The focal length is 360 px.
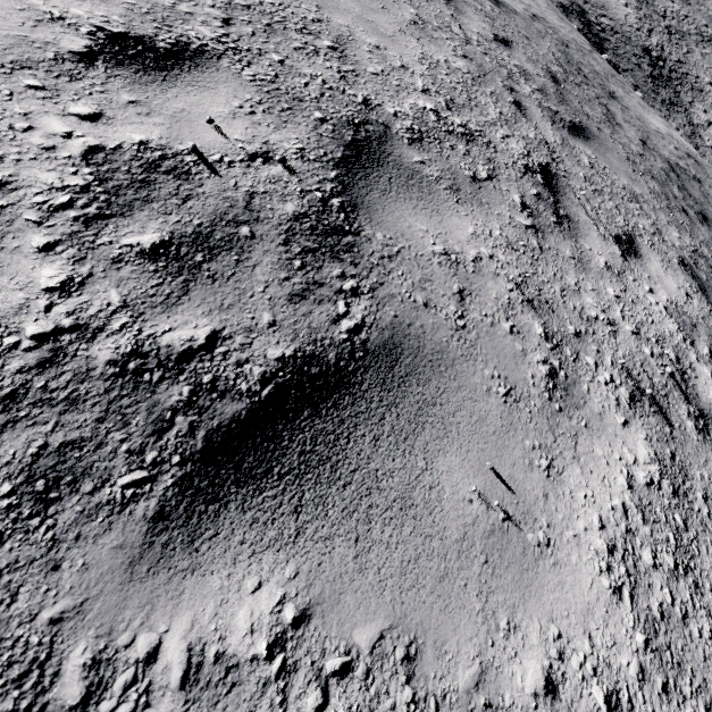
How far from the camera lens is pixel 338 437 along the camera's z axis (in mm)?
1283

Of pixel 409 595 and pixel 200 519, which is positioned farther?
pixel 409 595

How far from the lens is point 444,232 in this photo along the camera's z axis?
219cm

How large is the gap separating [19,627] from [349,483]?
2.76 ft

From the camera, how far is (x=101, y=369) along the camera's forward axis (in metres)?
1.07

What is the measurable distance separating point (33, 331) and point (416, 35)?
4.39 metres

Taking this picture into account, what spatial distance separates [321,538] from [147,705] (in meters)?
0.52

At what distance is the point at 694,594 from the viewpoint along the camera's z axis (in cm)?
165

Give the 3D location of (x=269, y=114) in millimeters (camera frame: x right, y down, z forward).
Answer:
(-470, -1315, 1968)

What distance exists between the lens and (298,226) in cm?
167

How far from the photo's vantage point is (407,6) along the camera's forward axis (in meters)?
4.03

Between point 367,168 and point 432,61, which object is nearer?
point 367,168

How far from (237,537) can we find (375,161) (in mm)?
2108

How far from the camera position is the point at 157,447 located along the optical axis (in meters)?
1.04

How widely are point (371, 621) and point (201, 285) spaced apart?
1.23 meters

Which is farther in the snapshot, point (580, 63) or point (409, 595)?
point (580, 63)

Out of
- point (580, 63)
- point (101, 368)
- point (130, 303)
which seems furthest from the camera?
point (580, 63)

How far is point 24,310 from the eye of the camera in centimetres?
106

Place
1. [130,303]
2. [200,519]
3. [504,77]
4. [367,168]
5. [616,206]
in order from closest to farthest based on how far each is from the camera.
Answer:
[200,519]
[130,303]
[367,168]
[616,206]
[504,77]

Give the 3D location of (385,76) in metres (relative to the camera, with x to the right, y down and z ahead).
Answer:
(0.23, -2.19, 2.83)

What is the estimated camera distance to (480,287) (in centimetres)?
210

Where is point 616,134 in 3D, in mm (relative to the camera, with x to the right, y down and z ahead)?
(4459, -3802, 6209)

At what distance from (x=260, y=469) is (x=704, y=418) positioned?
3000 millimetres
